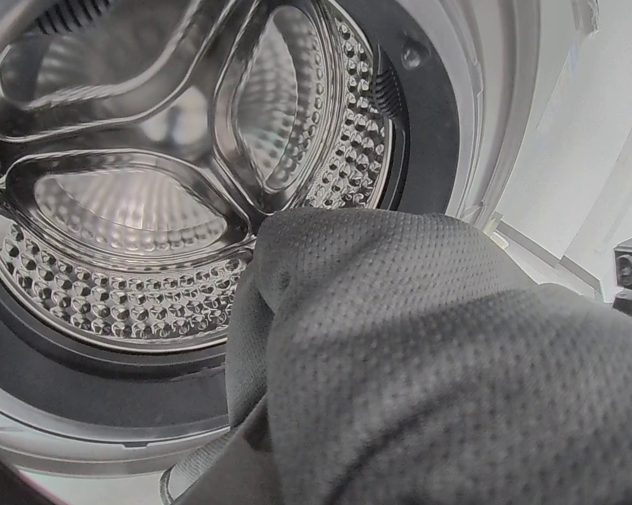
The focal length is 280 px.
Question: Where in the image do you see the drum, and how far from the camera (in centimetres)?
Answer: (140, 154), 30.1 centimeters

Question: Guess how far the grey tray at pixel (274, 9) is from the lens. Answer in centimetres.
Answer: Not in view

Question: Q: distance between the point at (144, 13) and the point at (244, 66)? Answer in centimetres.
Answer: 13.8 centimeters

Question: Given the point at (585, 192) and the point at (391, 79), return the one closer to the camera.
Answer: The point at (391, 79)

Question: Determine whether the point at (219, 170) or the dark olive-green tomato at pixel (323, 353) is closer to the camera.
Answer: Not visible

